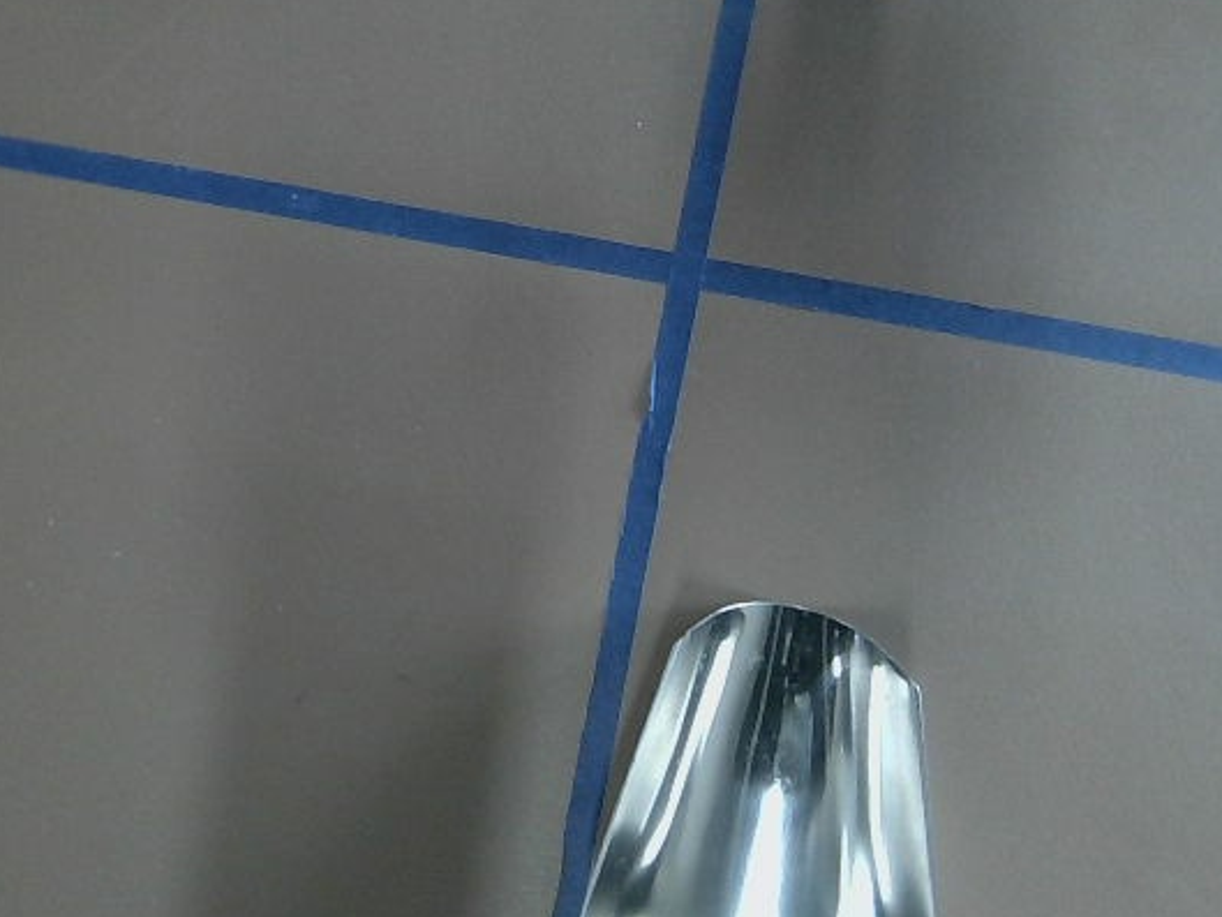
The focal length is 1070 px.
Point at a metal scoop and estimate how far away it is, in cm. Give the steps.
Position in the image: (765, 869)
Endpoints: (617, 802), (925, 802)
Size in pixels = 925 − 617 = 308 px
True size ≈ 8.9 cm
Depth = focal length × true size ÷ size in pixels = 1070 × 8.9 ÷ 308 = 30.9 cm
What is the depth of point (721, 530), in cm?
32.4
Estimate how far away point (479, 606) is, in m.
0.328
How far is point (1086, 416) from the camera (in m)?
0.319
